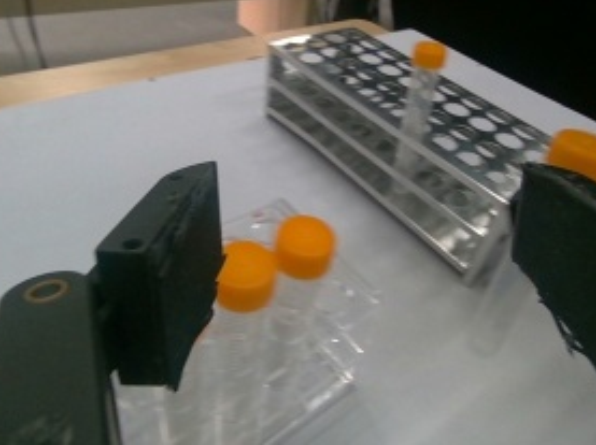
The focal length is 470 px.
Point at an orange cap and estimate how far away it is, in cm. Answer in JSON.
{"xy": [306, 239], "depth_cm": 15.5}
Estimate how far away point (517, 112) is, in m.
0.52
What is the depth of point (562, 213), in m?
0.09
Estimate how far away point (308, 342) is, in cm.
19.5
